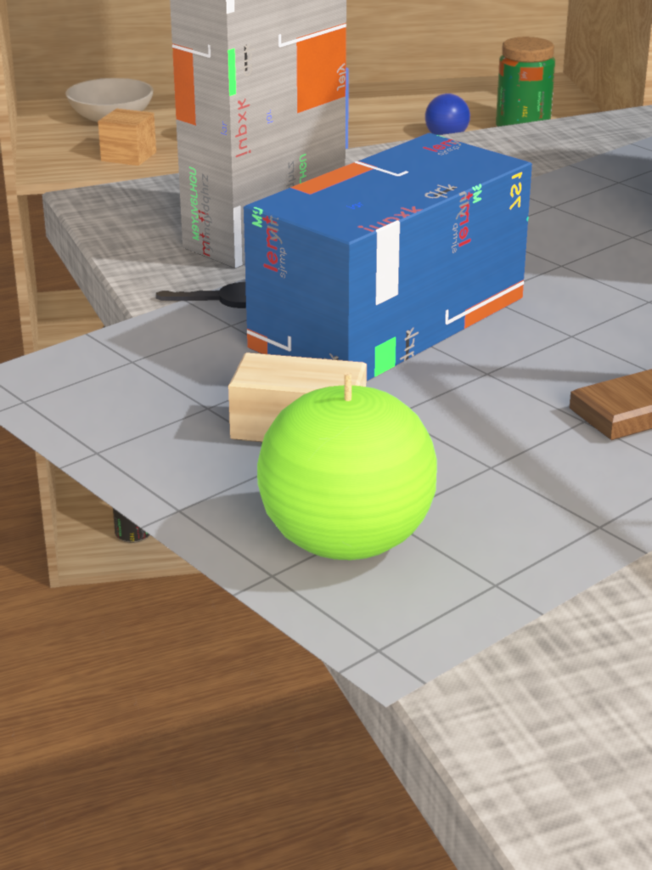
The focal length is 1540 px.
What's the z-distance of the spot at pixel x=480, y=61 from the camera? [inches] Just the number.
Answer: 143.7
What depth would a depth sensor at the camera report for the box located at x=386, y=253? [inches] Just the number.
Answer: 26.1
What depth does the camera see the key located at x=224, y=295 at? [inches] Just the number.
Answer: 29.7
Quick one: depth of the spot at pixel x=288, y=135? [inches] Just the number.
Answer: 30.9
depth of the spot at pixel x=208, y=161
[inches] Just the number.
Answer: 30.4
